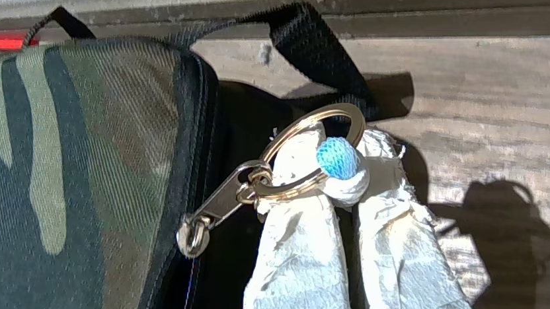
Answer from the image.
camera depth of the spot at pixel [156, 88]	15 centimeters.
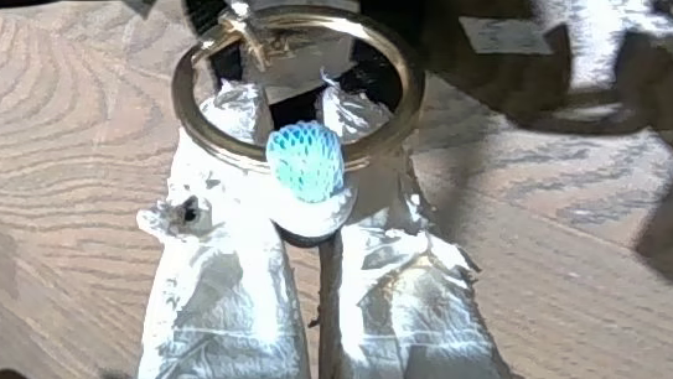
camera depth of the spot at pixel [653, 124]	26 centimeters.
